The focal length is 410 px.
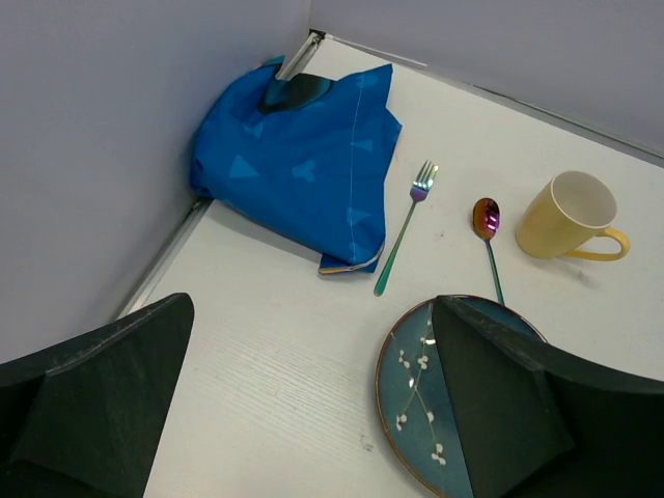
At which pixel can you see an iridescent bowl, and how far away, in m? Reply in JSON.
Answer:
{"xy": [488, 239], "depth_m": 0.528}

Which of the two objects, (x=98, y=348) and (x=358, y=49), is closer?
(x=98, y=348)

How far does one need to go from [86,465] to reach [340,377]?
36.7 centimetres

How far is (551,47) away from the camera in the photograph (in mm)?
583

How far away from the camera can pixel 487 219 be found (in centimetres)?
52.1

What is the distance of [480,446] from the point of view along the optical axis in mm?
104

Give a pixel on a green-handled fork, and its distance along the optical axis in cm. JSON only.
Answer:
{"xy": [406, 226], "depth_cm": 52.7}

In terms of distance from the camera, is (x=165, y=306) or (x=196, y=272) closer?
(x=165, y=306)

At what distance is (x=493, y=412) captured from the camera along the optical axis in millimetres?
95

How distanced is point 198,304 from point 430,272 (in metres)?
0.278

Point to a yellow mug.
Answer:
(570, 216)

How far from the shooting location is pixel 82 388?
83mm

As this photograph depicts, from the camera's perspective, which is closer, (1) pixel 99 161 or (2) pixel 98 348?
(2) pixel 98 348

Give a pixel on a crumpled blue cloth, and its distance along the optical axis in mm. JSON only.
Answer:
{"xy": [302, 156], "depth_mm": 530}

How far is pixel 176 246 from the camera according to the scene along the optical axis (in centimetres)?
48.6

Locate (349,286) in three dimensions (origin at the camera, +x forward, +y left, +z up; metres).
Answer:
(0.483, -0.025, -0.037)

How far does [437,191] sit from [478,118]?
166mm

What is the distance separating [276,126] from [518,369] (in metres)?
0.512

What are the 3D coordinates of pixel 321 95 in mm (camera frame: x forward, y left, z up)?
(572, 10, 226)

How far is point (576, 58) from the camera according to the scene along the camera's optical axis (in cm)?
58.2

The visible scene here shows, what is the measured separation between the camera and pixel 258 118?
1.804 feet
